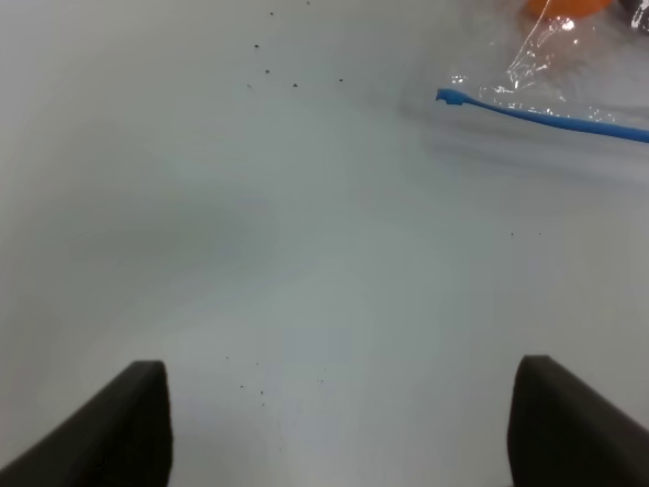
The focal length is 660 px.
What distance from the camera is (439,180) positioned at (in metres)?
0.43

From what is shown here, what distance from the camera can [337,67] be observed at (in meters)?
0.50

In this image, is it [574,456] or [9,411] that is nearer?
[574,456]

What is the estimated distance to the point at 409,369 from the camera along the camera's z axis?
34.9cm

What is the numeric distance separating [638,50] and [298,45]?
25.9 cm

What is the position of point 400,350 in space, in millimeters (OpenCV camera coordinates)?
(41, 57, 356)

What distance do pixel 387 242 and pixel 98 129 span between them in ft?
0.69

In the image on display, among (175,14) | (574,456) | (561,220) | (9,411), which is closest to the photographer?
(574,456)

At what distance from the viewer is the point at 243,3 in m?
0.54

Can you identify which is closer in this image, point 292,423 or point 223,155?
point 292,423

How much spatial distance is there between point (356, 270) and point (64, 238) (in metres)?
0.17

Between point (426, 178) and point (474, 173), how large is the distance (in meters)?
0.03

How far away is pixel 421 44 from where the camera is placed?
0.51m

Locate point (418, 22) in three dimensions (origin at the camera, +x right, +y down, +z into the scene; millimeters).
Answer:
(75, -175, 531)

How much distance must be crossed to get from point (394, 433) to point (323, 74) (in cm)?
27.5

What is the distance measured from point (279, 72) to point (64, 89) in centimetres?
15.2

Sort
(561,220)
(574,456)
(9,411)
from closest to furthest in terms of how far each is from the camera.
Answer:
(574,456)
(9,411)
(561,220)

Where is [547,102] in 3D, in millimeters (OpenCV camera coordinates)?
(158, -100, 477)

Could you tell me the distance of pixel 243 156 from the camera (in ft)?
1.44

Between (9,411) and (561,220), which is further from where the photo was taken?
(561,220)

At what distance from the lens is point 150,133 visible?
450 millimetres

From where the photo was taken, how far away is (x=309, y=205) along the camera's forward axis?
41.6 centimetres

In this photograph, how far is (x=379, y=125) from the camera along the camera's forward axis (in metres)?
0.46
